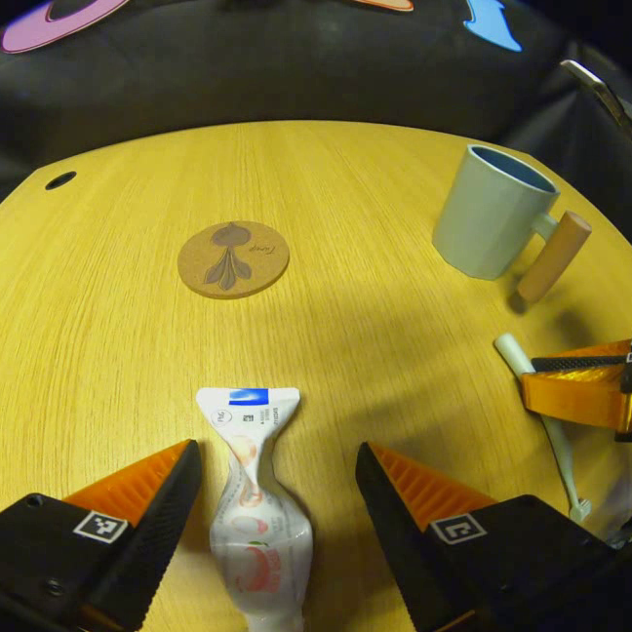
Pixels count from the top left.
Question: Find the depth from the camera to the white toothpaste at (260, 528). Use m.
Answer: 0.107 m

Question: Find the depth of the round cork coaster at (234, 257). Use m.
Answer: 0.218 m

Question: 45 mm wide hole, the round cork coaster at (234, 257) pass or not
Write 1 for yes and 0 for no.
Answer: 0

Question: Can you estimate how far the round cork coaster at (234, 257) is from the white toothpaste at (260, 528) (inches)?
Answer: 7.5 in

